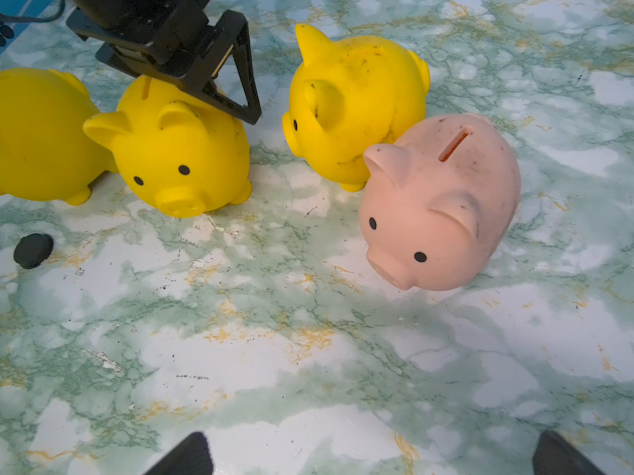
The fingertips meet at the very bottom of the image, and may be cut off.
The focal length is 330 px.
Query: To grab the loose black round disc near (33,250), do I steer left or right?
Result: left
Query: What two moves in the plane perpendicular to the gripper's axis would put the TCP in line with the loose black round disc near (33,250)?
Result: left by 32.8 cm and down by 4.9 cm
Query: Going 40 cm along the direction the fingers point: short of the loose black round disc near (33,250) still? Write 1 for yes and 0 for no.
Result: 0
